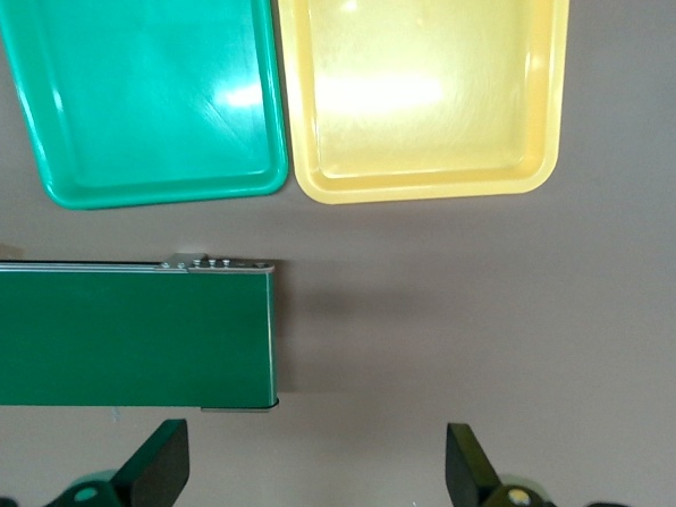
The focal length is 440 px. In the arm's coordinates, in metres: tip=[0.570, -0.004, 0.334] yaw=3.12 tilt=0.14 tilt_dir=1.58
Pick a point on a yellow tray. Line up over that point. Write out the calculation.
Yellow tray: pixel (421, 99)
Spot straight below the gripper: (335, 250)
Gap right in the image ~ 0.091 m
Gap up in the image ~ 0.158 m
Image right, in the arm's axes = (cos(yaw), sin(yaw)) = (cos(3.12), sin(3.12)) = (-1.000, 0.022)
Image up, in the arm's axes = (-sin(yaw), cos(yaw)) = (-0.022, -1.000)
Move = gap right * image right + gap up * image up = 0.091 * (-1.000, 0.022) + 0.158 * (-0.022, -1.000) = (-0.094, -0.156) m
Goal = tip + move = (0.570, -0.004) + (-0.094, -0.156) = (0.476, -0.160) m
Distance to move = sqrt((-0.094)**2 + (-0.156)**2) = 0.182 m
Lined up before the move (within 0.02 m)? 0.182 >= 0.02, so no
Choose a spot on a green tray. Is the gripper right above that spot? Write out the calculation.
Green tray: pixel (149, 96)
Spot straight below the gripper: (335, 250)
Gap right in the image ~ -0.187 m
Gap up in the image ~ 0.164 m
Image right, in the arm's axes = (cos(yaw), sin(yaw)) = (cos(3.12), sin(3.12)) = (-1.000, 0.022)
Image up, in the arm's axes = (-sin(yaw), cos(yaw)) = (-0.022, -1.000)
Move = gap right * image right + gap up * image up = -0.187 * (-1.000, 0.022) + 0.164 * (-0.022, -1.000) = (0.183, -0.168) m
Goal = tip + move = (0.570, -0.004) + (0.183, -0.168) = (0.753, -0.172) m
Distance to move = sqrt(0.183**2 + (-0.168)**2) = 0.248 m
Lined up (within 0.02 m)? 0.248 >= 0.02, so no
